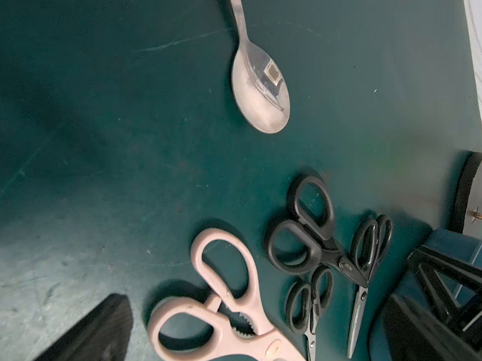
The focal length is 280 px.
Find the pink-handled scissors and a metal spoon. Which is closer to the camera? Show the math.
Pink-handled scissors: at (269, 347), depth ≈ 21.6 cm
Metal spoon: at (261, 95), depth ≈ 15.7 cm
Comparison: 15.7 < 21.6
Closer: metal spoon
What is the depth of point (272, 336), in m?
0.214
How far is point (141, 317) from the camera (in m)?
0.152
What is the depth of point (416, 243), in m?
0.402
